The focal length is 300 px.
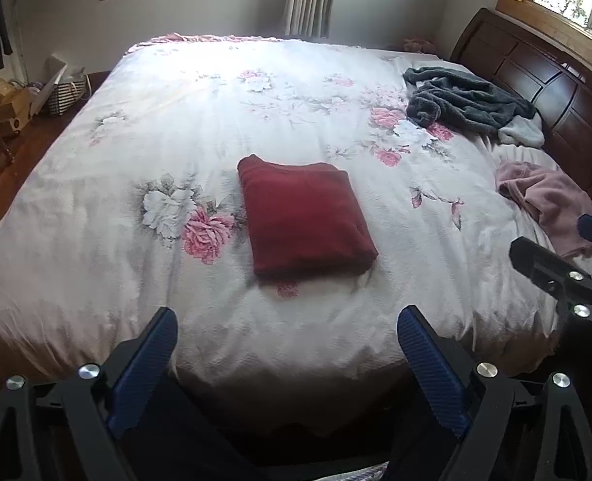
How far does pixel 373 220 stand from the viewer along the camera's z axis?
2.146ft

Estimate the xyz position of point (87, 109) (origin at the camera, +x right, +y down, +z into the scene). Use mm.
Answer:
(-787, -485, 837)

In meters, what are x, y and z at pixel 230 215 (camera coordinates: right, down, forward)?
(-0.136, -0.051, 0.604)

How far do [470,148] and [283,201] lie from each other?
0.798 m

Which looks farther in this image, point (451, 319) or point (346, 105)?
point (346, 105)

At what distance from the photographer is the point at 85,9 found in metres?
1.314

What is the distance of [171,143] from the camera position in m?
0.742

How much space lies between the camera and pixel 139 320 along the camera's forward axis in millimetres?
440

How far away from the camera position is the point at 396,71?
1293mm

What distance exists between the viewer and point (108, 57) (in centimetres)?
171.6

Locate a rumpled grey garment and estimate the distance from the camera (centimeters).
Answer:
[467, 100], 98.3 centimeters

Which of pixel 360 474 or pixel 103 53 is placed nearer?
pixel 360 474

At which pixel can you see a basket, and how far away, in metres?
(67,90), 1.548 metres

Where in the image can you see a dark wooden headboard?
(578,105)

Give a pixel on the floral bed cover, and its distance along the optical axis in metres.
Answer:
(190, 129), 0.801 metres

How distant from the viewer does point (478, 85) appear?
100.6 centimetres

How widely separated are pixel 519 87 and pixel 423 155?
0.969m

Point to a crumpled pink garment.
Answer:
[549,202]

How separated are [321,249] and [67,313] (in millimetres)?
493

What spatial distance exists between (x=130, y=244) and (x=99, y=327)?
18.0cm

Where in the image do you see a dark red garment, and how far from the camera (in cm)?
[307,219], 57.3 cm

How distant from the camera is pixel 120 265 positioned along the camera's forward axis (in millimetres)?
493

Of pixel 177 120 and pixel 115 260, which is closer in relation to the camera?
pixel 115 260
